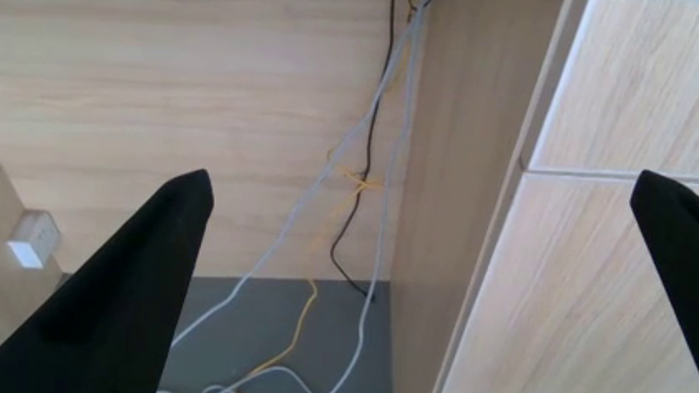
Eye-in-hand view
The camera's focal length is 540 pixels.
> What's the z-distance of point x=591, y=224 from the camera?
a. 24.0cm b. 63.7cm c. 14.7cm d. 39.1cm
d
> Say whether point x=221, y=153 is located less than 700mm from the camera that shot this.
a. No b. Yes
a
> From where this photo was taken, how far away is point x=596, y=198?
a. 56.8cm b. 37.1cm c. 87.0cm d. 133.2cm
b
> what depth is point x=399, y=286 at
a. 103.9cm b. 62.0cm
a
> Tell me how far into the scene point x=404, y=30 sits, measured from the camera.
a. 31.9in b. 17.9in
a
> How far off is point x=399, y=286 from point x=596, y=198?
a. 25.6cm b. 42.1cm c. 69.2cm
c
